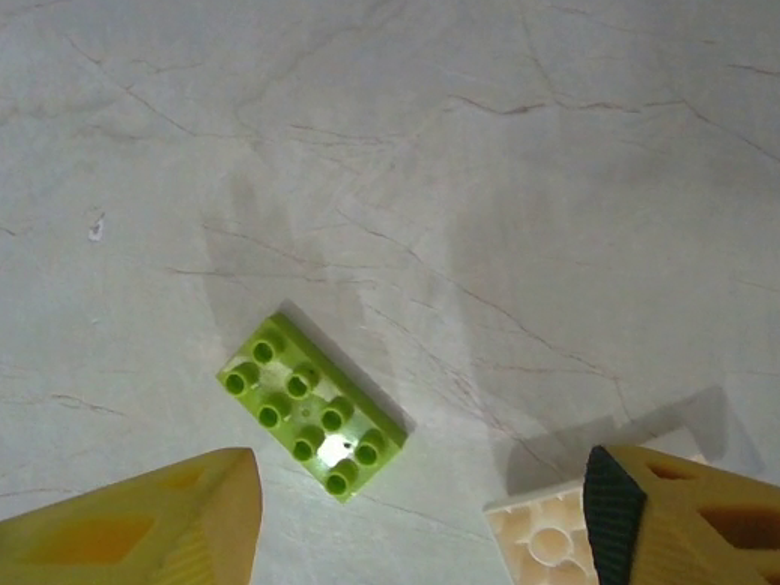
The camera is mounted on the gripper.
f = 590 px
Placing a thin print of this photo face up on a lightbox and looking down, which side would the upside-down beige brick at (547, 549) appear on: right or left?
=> Right
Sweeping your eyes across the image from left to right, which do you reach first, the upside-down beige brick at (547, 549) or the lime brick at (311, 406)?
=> The lime brick
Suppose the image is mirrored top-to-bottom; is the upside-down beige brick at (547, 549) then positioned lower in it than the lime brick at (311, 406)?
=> No
